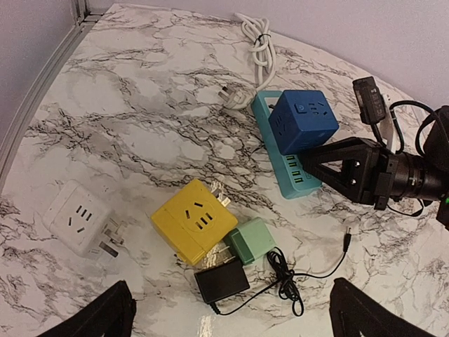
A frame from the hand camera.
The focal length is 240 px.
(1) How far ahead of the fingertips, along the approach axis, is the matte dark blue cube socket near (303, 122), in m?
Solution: 0.189
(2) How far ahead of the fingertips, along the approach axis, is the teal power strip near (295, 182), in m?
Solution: 0.191
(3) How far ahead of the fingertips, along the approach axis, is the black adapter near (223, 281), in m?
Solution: 0.095
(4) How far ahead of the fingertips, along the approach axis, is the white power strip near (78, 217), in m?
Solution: 0.086
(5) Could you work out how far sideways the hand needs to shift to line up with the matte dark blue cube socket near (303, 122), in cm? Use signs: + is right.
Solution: 8.1
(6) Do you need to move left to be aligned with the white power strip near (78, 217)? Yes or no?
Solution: yes
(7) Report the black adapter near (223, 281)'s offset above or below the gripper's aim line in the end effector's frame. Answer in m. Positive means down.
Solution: 0.105
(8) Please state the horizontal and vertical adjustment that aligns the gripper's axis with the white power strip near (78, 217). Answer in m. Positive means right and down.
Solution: [-0.136, 0.026]
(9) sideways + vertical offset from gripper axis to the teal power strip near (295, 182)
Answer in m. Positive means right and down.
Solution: [0.080, 0.041]
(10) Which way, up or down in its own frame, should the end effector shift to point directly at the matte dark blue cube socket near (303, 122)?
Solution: up
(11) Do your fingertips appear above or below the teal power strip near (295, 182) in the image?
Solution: below
